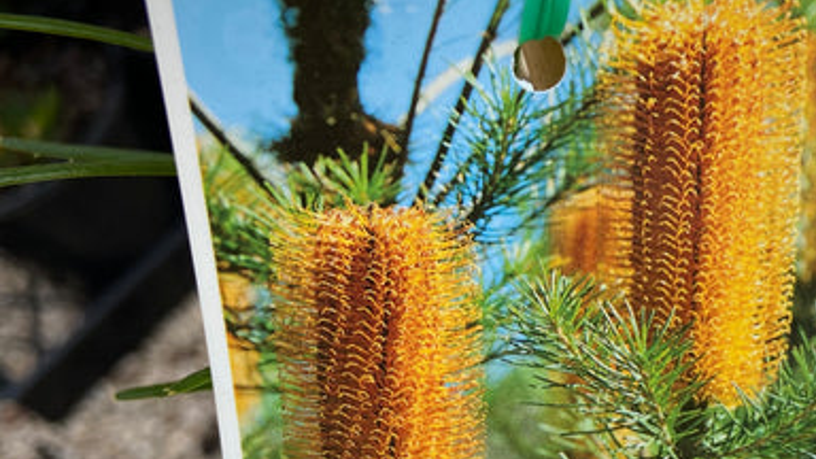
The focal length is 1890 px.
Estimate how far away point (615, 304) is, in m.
0.268
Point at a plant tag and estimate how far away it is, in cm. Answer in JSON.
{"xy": [534, 383], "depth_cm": 27.4}
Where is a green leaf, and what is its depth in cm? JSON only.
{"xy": [168, 387], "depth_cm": 27.5}
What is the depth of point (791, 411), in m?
0.277
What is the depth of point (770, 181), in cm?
26.5
